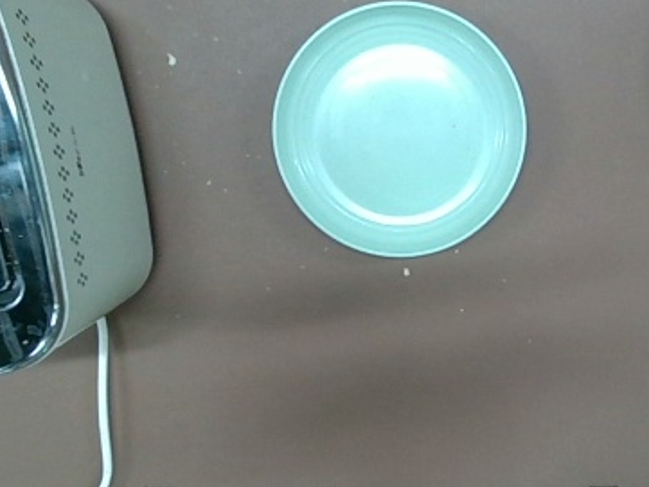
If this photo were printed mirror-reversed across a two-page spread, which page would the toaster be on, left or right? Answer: right
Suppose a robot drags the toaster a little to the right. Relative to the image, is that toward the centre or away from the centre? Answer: toward the centre
